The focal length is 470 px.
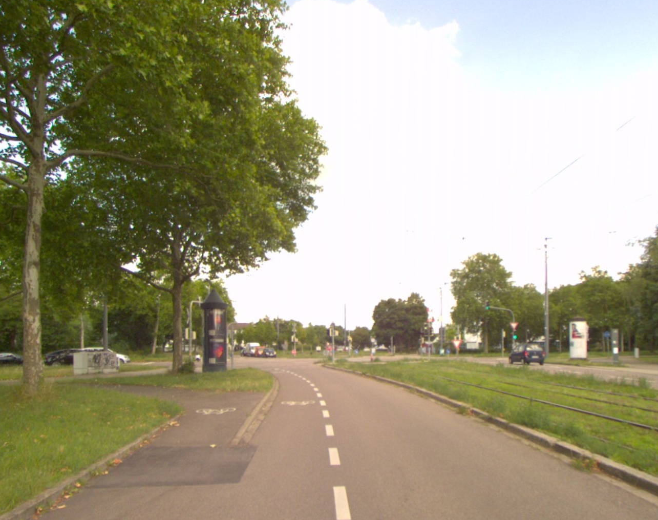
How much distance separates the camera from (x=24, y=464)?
18.2 ft

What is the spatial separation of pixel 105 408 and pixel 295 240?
462 inches

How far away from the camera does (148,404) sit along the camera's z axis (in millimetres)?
11241

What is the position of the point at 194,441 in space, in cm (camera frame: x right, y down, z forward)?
(-236, 317, 773)

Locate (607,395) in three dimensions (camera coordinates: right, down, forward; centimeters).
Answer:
(867, 422, 1397)

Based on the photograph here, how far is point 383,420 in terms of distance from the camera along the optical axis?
962 cm

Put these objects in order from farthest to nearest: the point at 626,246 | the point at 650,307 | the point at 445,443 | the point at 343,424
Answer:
the point at 626,246 → the point at 650,307 → the point at 343,424 → the point at 445,443

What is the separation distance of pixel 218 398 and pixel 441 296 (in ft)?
226

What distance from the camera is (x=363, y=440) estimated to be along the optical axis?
300 inches

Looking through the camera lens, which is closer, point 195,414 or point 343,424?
point 343,424

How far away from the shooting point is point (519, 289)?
260 ft

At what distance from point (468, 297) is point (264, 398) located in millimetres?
69893

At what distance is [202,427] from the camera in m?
8.91

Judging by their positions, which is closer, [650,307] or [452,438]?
[452,438]

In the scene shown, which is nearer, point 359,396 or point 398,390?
point 359,396

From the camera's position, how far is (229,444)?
746cm

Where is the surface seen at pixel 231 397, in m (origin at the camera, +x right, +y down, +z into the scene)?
(-2.98, 4.18, 13.61)

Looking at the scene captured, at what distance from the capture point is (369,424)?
29.6 feet

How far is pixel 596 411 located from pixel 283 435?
7.59 meters

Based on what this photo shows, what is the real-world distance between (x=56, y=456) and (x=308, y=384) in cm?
1349

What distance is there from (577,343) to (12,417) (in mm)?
46542

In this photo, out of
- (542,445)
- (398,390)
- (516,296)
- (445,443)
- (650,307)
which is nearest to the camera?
(542,445)

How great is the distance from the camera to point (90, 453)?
20.4 ft
